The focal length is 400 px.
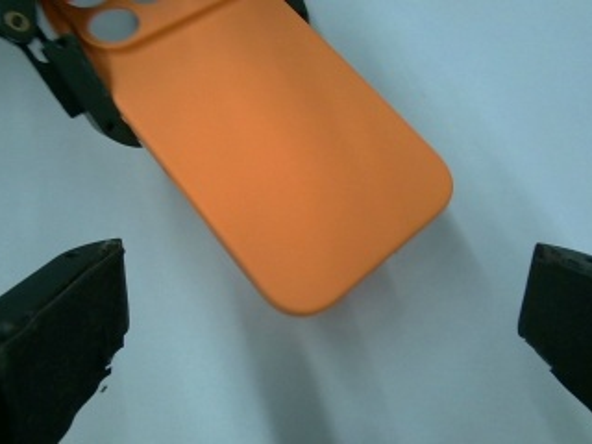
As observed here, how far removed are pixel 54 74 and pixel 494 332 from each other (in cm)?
18.6

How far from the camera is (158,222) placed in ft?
0.584

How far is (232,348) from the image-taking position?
0.517 feet

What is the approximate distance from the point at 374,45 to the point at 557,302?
0.183m

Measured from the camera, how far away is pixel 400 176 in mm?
131

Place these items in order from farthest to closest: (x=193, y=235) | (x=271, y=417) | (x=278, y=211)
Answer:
(x=193, y=235) > (x=271, y=417) > (x=278, y=211)

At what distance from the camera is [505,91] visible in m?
0.214

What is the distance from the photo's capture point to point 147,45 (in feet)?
0.452

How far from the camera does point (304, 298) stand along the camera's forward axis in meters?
0.112

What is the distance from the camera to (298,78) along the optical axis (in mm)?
141

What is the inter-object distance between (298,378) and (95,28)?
147mm

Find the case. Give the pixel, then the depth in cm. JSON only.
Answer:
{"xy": [280, 150], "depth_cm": 13.0}

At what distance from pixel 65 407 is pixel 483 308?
155mm

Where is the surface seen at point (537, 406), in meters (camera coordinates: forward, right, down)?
(0.153, 0.091, 0.069)

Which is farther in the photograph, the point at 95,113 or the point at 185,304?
the point at 185,304

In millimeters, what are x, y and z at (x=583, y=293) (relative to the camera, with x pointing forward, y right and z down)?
(75, 53, 13)

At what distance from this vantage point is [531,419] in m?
0.151

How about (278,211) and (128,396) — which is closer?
(278,211)
